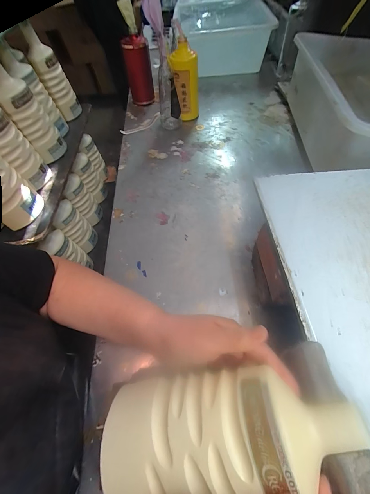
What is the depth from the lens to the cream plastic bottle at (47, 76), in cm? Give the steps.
Edge pixels: (20, 22), (78, 116)
True size across the line of sight: about 30.2 cm
Size in the image = sqrt((78 - 20)^2 + (116 - 22)^2) = 110 px
Focal length: about 220 px
Depth = focal length * true size / size in the image = 220 * 30.2 / 110 = 60.4 cm
